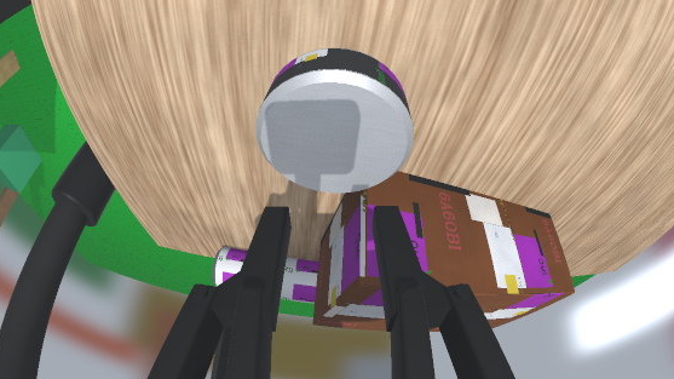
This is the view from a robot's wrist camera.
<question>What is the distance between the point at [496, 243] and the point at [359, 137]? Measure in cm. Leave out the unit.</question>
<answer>14.1</answer>
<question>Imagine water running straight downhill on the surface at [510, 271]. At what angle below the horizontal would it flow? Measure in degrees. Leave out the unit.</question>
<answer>90</answer>
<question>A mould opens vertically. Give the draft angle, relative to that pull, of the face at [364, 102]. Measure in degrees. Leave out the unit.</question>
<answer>90</answer>
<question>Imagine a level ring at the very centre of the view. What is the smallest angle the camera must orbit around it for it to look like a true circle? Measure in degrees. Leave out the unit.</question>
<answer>51</answer>
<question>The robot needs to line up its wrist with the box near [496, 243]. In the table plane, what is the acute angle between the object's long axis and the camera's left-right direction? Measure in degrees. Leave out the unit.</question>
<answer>16</answer>
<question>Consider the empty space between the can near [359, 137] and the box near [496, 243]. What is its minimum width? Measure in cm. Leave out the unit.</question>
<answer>0.5</answer>
